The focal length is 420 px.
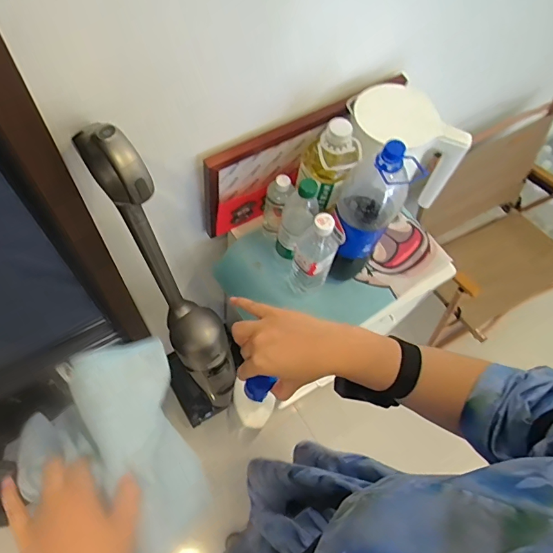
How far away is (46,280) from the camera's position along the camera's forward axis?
141.0 centimetres

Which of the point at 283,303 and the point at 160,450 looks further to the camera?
the point at 283,303

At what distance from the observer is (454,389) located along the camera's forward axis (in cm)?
42.3

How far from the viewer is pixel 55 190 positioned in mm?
584

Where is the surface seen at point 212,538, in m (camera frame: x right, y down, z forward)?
(-0.209, 0.845, 1.279)

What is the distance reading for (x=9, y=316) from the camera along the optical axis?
4.453 feet

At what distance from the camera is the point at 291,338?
41.5cm

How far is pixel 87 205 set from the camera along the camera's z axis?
65.8cm

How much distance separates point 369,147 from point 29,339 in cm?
122.4

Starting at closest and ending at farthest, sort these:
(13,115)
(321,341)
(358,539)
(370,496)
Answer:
(358,539)
(370,496)
(321,341)
(13,115)

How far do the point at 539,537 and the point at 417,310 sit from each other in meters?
1.21

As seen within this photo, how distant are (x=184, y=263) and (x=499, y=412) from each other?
0.75 m

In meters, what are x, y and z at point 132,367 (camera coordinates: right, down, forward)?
(-0.137, 0.086, 0.381)

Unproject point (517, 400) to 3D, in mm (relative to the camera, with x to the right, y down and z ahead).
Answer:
(207, 109, 378)

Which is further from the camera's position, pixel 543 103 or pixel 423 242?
pixel 543 103

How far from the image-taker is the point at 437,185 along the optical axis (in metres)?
0.84

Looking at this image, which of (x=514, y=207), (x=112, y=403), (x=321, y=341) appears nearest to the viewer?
(x=112, y=403)

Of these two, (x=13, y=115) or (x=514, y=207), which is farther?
(x=514, y=207)

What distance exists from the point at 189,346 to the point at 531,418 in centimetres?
63.4

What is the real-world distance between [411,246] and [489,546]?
77.3cm

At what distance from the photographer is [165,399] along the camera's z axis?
4.461 ft

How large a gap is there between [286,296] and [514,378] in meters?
0.52

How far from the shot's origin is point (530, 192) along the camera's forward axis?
4.911 ft
